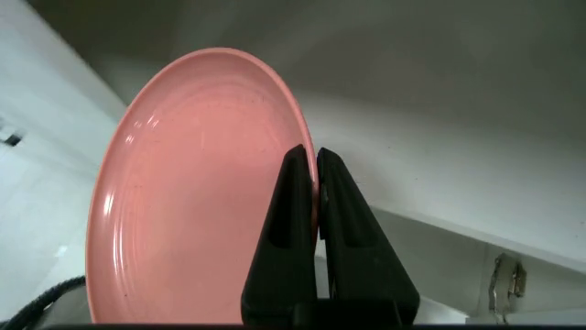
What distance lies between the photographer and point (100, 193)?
0.182 m

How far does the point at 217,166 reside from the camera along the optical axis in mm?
155

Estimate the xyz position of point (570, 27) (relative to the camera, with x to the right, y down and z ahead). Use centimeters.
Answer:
(19.5, -10.0, 20.7)

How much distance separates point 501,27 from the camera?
220 mm

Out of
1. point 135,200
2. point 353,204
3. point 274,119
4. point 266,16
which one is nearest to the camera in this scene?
point 353,204

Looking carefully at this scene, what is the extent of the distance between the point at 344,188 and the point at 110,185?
15.6 cm

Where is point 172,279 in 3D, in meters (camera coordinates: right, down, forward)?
(-0.066, 0.061, 0.160)

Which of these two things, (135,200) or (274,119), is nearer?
(274,119)

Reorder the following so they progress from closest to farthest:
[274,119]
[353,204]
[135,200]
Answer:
1. [353,204]
2. [274,119]
3. [135,200]

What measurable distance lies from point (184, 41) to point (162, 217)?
8.17 inches

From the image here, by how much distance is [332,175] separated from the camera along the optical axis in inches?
3.96

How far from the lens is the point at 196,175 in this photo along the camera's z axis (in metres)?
0.162

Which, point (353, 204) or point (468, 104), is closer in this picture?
point (353, 204)

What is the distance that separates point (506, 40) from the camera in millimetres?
214

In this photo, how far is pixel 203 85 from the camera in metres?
0.156

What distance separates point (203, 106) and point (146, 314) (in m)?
0.117

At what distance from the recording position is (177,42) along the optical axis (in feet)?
0.998

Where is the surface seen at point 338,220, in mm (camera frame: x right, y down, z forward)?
(13, 16, 87)

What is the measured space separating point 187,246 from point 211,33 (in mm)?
221

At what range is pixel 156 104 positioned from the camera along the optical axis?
0.172 meters

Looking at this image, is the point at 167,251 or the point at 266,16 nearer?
the point at 167,251

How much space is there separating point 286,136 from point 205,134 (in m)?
0.053

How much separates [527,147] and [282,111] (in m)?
0.160
